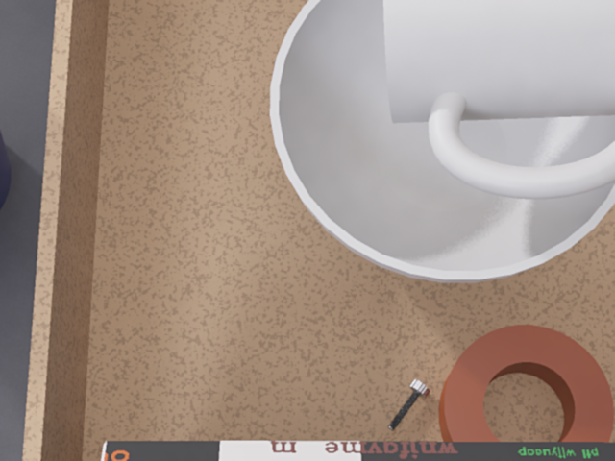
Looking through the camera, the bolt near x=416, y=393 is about 44.7 cm away.
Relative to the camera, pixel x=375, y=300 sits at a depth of 46.2 cm.
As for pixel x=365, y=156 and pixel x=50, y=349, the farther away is pixel x=365, y=156.
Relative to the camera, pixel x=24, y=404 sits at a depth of 45.2 cm.
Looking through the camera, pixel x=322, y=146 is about 46.7 cm away.
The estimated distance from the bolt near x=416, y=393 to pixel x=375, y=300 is 3.9 cm.
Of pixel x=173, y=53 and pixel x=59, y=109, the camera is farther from pixel x=173, y=53.
